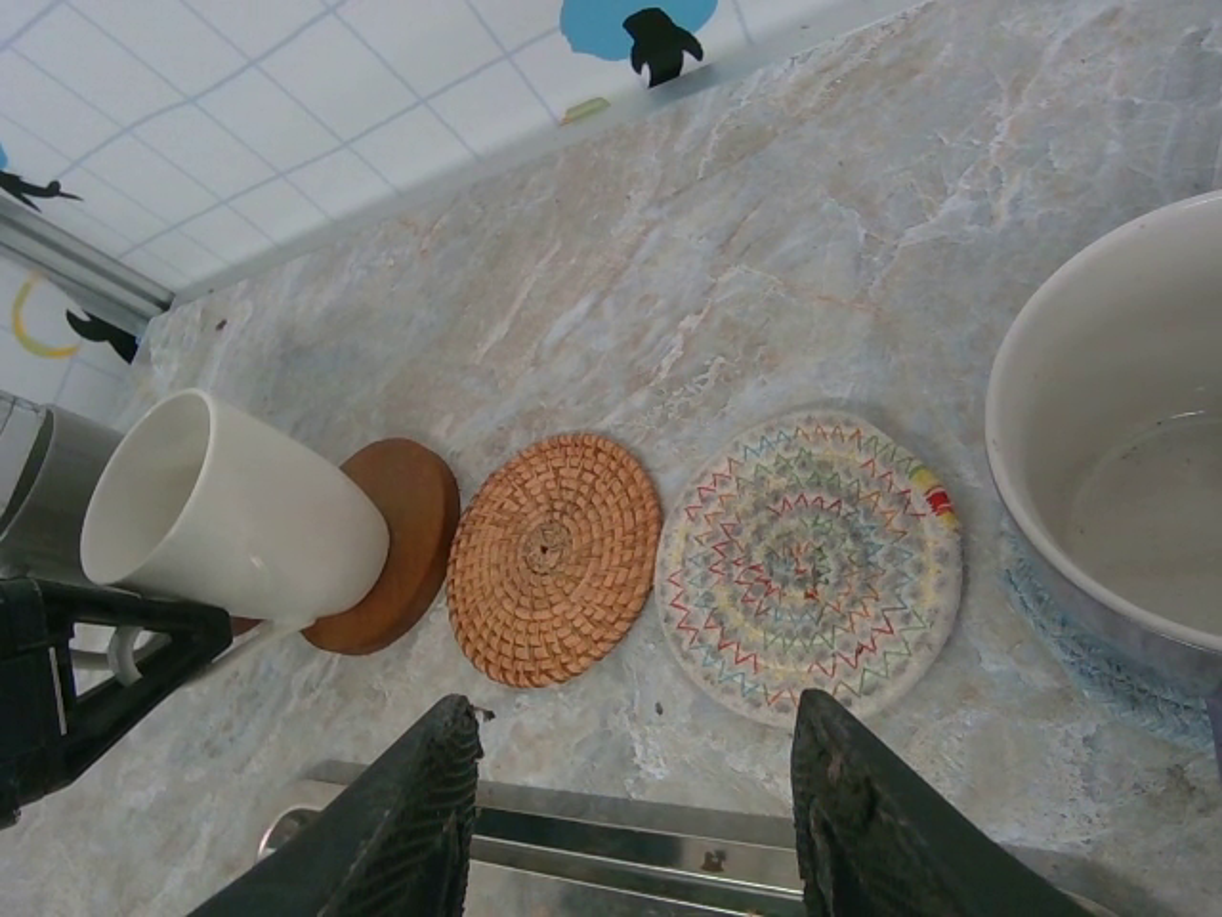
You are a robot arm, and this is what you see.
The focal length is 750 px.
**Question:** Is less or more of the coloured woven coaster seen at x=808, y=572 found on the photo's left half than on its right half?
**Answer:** Less

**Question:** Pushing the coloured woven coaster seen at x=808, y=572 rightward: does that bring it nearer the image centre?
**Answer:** No

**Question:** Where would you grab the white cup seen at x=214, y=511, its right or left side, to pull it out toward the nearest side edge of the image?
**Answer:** Left

